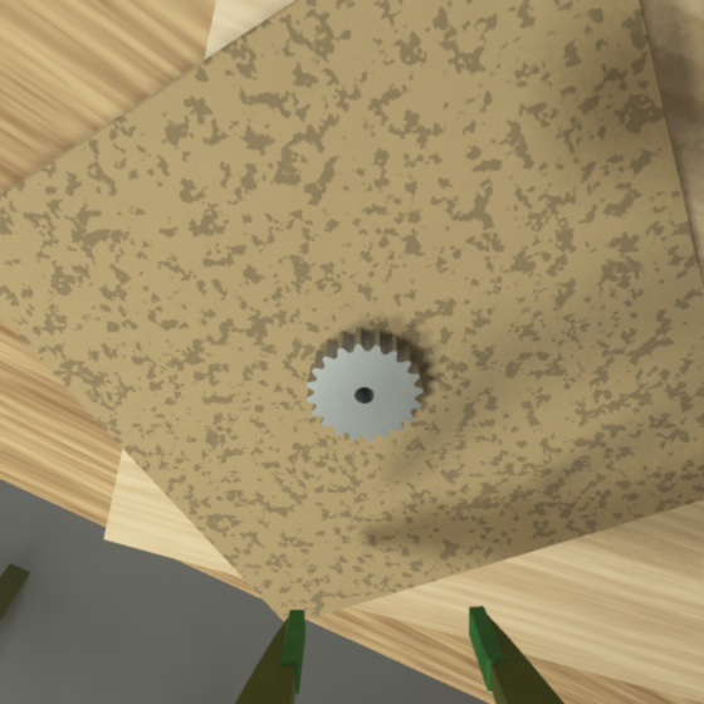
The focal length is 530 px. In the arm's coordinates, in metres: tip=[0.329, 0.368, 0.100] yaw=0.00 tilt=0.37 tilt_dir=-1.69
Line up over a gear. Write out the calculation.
Gear: at (372, 371)
Going straight down, the gripper lands at: (384, 507)
Gap right in the image ≈ -0.005 m
Gap up in the image ≈ 0.070 m
Image right, in the arm's axes = (cos(yaw), sin(yaw)) = (cos(0.00), sin(0.00)) = (1.000, 0.000)
Image up, in the arm's axes = (-sin(yaw), cos(yaw)) = (0.000, 1.000)
Move = gap right × image right + gap up × image up = -0.005 × (1.000, 0.000) + 0.070 × (0.000, 1.000) = (-0.005, 0.070) m
Goal = tip + move = (0.329, 0.368) + (-0.005, 0.070) = (0.324, 0.438) m
Distance to move = √((-0.005)² + 0.070²) = 0.070 m
Already lined up (within 0.02 m)? 0.070 ≥ 0.02, so no
